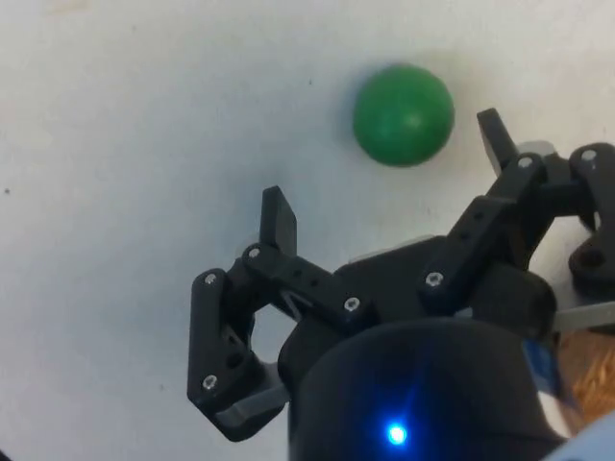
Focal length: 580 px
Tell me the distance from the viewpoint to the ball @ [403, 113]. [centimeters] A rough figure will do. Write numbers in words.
Twenty-four centimetres
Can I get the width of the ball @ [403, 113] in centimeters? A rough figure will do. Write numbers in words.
Four centimetres
